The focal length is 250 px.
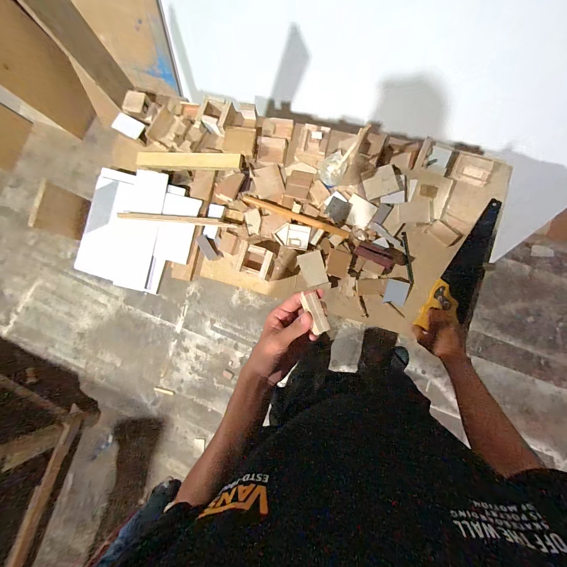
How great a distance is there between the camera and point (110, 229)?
0.780m

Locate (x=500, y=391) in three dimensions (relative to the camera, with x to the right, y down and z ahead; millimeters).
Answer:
(1139, 569, 1336)

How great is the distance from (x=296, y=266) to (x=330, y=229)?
0.141 metres

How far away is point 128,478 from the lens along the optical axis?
1.567 meters

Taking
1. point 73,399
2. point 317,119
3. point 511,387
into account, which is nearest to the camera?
point 317,119

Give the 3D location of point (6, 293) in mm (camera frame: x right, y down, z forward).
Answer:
(-1691, 60, 1548)

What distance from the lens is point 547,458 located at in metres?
1.276

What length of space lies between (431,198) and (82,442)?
225.5 centimetres

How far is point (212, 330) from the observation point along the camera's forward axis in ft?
5.156

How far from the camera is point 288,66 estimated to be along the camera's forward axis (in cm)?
111.8

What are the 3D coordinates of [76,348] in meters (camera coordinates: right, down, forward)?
(-1.325, 0.418, 1.630)

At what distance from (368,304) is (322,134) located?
501 millimetres

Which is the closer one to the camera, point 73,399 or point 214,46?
point 214,46

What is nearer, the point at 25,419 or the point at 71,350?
the point at 25,419

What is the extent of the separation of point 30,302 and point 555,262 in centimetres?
327.3

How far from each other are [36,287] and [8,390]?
0.609m

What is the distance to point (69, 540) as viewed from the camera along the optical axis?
4.738 ft

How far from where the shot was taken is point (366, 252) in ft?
2.298

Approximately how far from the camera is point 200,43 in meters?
1.165

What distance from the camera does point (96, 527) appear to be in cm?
147.9

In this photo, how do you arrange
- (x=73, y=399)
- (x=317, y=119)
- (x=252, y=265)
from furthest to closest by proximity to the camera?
1. (x=73, y=399)
2. (x=317, y=119)
3. (x=252, y=265)

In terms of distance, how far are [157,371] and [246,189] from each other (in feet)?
4.645
